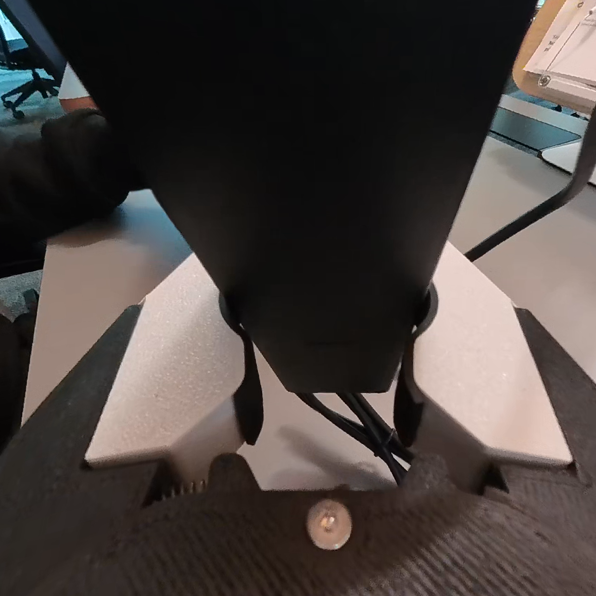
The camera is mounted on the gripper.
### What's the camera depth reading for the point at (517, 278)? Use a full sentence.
The point at (517, 278) lies at roughly 31.5 cm from the camera.

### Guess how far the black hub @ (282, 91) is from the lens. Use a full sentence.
The black hub @ (282, 91) appears at a camera distance of 4.6 cm.

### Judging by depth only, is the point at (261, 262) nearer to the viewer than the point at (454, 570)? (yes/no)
No.

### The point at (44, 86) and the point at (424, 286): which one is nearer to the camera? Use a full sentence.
The nearer to the camera, of the point at (44, 86) and the point at (424, 286), is the point at (424, 286).

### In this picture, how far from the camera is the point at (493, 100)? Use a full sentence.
The photo places the point at (493, 100) at a depth of 4.5 cm.

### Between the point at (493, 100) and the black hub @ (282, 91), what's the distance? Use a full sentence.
The real-world distance between the point at (493, 100) and the black hub @ (282, 91) is approximately 2.7 cm.

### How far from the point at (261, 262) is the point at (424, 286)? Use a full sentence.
The distance separating the point at (424, 286) and the point at (261, 262) is roughly 3.7 cm.

